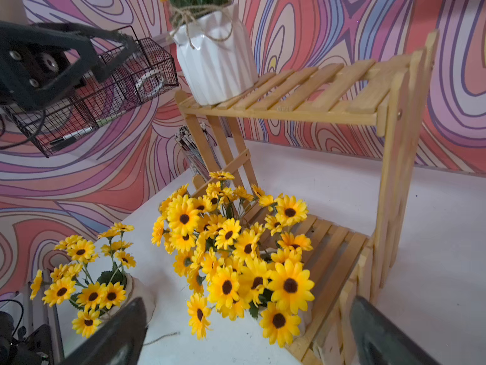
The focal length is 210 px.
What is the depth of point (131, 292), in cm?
36.6
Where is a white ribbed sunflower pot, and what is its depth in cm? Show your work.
Position in the image: (217, 64)
Edge pixels: (182, 70), (250, 43)
Apparent span = √((250 − 182)² + (70 − 43)²) = 73 px
True span ≈ 8.8 cm
Distance = focal length × true span ÷ apparent span = 210 × 8.8 ÷ 73 = 25.3 cm
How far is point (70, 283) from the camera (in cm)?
29.4
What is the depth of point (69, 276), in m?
0.299
